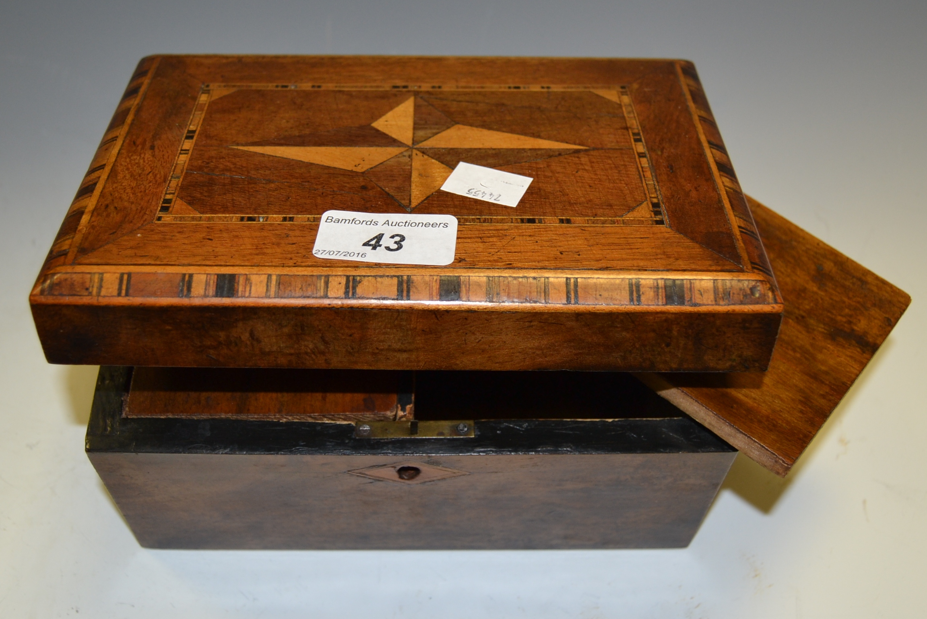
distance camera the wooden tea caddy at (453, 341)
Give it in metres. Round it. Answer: About 0.36 m
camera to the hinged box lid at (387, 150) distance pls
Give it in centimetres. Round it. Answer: About 40 cm
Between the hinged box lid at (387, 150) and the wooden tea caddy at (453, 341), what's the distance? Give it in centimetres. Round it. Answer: About 7 cm
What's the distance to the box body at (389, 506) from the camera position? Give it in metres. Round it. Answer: About 0.40 m
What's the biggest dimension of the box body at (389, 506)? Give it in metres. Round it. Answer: About 0.17 m
